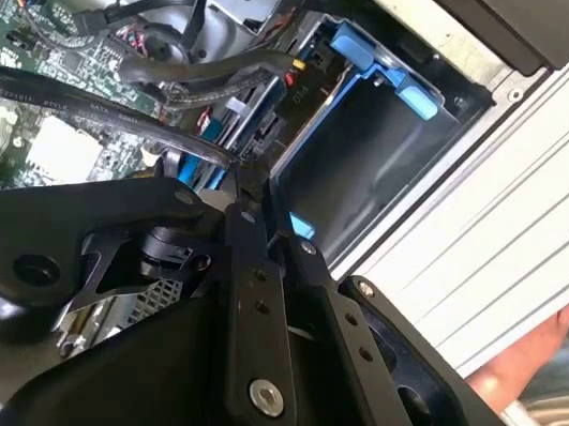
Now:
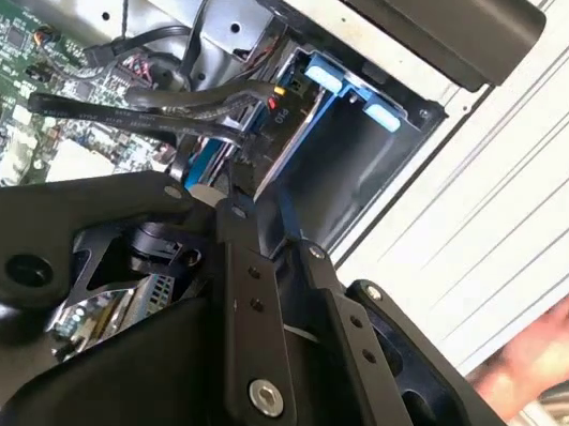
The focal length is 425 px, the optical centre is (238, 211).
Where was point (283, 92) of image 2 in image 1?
[303, 66]
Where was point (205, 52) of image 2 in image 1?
[207, 27]
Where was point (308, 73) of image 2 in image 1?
[334, 44]
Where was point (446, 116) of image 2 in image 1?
[492, 103]
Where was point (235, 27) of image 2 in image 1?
out of view
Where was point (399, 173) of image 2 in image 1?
[431, 168]
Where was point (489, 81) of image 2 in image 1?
[547, 64]
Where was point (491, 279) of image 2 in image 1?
[494, 284]
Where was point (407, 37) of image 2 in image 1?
[459, 7]
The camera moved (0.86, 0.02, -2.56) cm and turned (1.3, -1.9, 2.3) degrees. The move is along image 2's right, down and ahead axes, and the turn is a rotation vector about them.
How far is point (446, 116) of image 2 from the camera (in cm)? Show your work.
In image 1: (492, 103)
Lens distortion: small
Corrected for the turn = (492, 103) rotated by (-1.3, 1.9, -2.3) degrees = (505, 101)
Parallax in x = 505 - 446 = 59 px
Pixels from centre = 505 - 238 = 267 px
Depth = (focal length * move right - pixels from centre * move ahead) / parallax = (425 * 0.86 - 267 * (-2.56)) / 59 = (365.5 - (-683.52)) / 59 = 1049.02 / 59 = 17.8 cm
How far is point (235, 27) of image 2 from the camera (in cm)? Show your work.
In image 1: out of view, so can't triangulate
Depth by eye ≈ 22.6 cm
